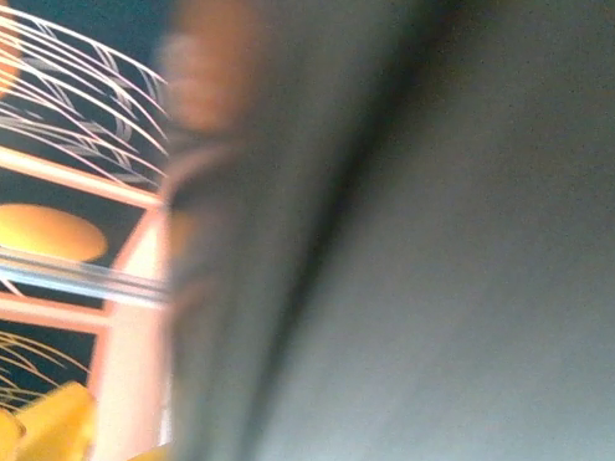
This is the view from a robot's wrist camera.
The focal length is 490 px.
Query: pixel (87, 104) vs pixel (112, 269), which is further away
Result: pixel (112, 269)
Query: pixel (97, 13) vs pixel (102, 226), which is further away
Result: pixel (102, 226)
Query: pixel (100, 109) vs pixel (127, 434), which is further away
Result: pixel (127, 434)
